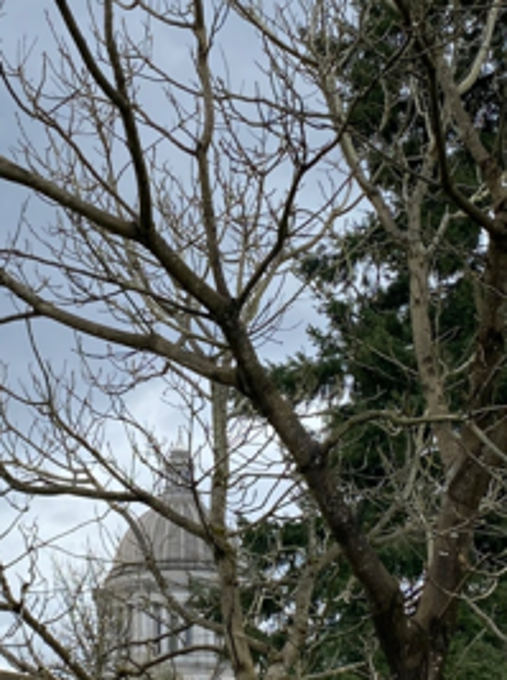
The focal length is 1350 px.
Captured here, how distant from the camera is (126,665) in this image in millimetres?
6672

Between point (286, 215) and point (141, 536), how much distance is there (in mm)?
2129

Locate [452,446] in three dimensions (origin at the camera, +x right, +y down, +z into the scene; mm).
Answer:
(977, 531, 6706)

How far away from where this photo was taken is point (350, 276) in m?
7.38

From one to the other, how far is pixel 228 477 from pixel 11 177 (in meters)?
2.11

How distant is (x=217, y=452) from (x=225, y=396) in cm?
41

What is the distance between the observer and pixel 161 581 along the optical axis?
21.4 ft

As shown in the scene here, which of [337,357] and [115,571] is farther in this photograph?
[337,357]

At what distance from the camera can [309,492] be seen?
21.4 feet

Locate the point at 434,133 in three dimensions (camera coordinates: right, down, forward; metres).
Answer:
(0.69, -0.78, 5.26)

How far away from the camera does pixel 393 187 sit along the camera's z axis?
1168 cm

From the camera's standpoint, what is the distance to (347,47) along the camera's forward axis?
24.4 feet

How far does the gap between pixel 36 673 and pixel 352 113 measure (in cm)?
287

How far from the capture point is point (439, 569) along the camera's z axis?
6157 millimetres

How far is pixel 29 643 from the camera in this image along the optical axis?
6338 millimetres

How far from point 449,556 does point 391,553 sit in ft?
39.5

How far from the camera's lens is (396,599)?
19.8 feet

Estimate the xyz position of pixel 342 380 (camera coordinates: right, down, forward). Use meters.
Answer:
(1.20, 0.56, 18.32)

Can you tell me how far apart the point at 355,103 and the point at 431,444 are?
3368 mm
